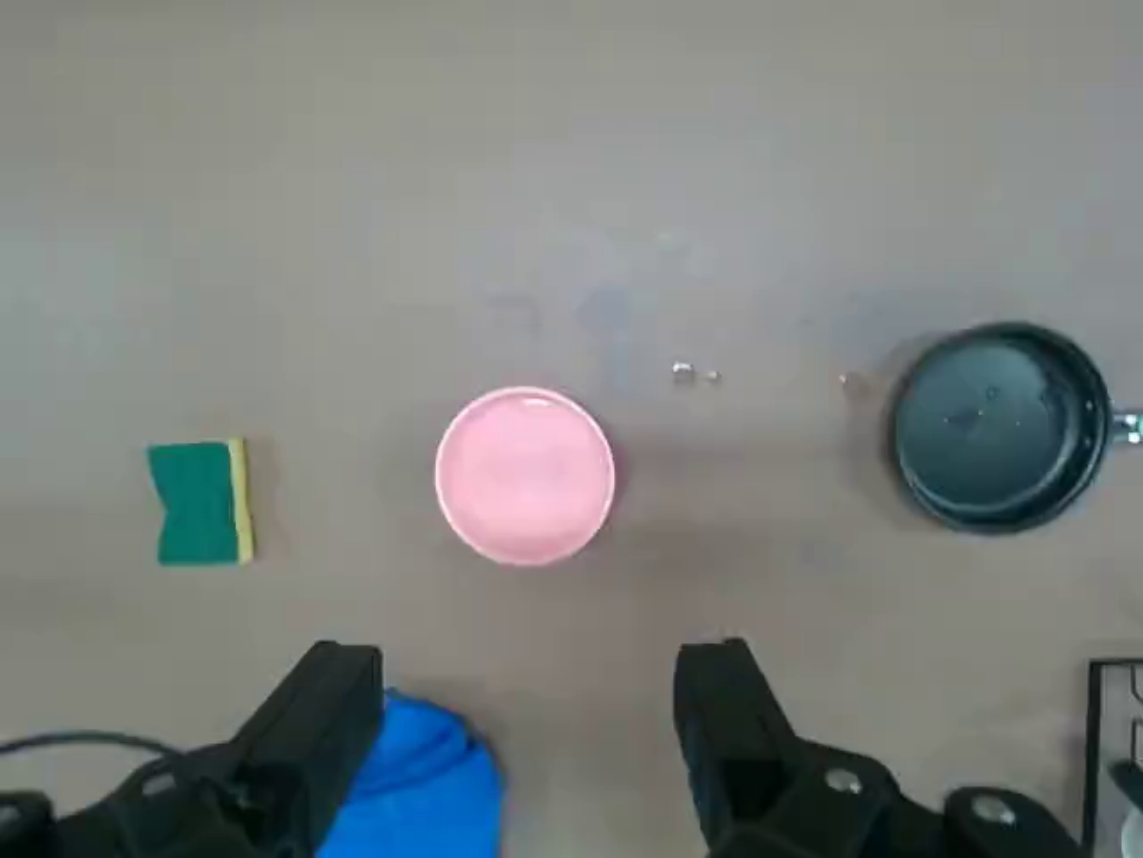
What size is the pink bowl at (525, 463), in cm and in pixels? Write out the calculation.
Actual span ≈ 13.7 cm
Endpoints: (525, 386), (525, 565)
Apparent span = 565 − 386 = 179 px
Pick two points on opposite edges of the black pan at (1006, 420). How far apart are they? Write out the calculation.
Actual span ≈ 16.3 cm
Endpoints: (916, 500), (1084, 353)
Apparent span = √((1084 − 916)² + (500 − 353)²) = 223 px
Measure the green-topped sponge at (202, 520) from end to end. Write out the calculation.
Actual span ≈ 10.2 cm
Endpoints: (195, 443), (207, 564)
Apparent span = √((207 − 195)² + (564 − 443)²) = 122 px
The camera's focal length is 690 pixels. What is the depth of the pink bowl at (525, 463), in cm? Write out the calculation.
Distance from the camera = focal length × actual span / apparent span = 690 × 13.7 / 179 = 52.8 cm
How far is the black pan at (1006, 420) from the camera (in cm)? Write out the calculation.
Distance from the camera = focal length × actual span / apparent span = 690 × 16.3 / 223 = 50.4 cm
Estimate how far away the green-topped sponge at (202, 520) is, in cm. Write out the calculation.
Distance from the camera = focal length × actual span / apparent span = 690 × 10.2 / 122 = 57.7 cm
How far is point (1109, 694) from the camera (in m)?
0.573
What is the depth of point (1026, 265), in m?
0.528
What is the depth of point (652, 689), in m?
0.590
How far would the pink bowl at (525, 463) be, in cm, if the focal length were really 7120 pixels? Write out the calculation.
Distance from the camera = focal length × actual span / apparent span = 7120 × 13.7 / 179 = 544.9 cm
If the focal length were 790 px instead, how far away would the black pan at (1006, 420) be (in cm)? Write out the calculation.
Distance from the camera = focal length × actual span / apparent span = 790 × 16.3 / 223 = 57.7 cm
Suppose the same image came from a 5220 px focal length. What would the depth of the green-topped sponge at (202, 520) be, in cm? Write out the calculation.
Distance from the camera = focal length × actual span / apparent span = 5220 × 10.2 / 122 = 436.4 cm
